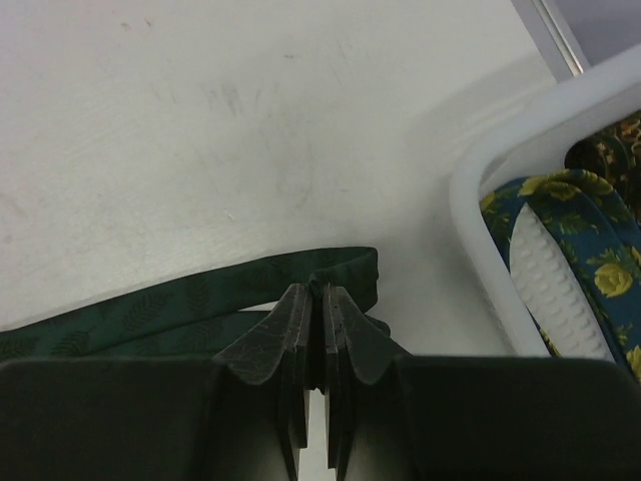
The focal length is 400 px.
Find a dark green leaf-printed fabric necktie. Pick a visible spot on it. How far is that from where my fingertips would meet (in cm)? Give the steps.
Where the fingertips would meet: pixel (310, 289), depth ≈ 14.9 cm
Dark green leaf-printed fabric necktie: pixel (187, 315), depth ≈ 27.0 cm
Ahead = object depth − fingertip depth = 27.0 − 14.9 = 12.1 cm
Right of the fingertips ≈ -8.7 cm
Down from the fingertips ≈ 3.4 cm
Total distance = √(ahead² + right² + down²) = √(12.1² + (-8.7)² + 3.4²) = 15.3 cm
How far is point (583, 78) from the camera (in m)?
0.202
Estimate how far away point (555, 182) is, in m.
0.259
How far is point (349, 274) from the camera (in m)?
0.268
